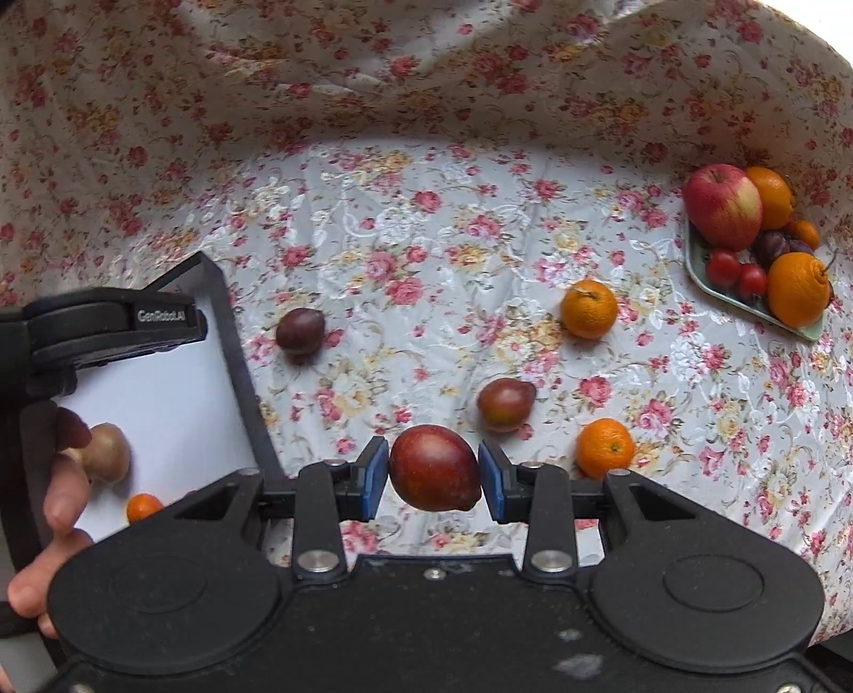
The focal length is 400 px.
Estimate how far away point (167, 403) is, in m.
0.286
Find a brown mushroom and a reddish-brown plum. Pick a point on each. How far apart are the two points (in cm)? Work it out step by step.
Brown mushroom: pixel (107, 453), depth ~ 24.1 cm
Reddish-brown plum: pixel (505, 404), depth ~ 24.7 cm
Gap in the image plane ~ 32.7 cm
Depth gap = 24.7 - 24.1 = 0.6 cm
Distance = sqrt(gap in the image plane**2 + depth gap**2) = sqrt(32.7**2 + 0.6**2) = 32.7 cm
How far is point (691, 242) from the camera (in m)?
0.299
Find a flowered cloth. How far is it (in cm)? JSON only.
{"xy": [427, 224], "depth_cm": 32.3}
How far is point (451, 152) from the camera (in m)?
0.348
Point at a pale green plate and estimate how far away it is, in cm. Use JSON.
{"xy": [699, 267], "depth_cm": 29.3}
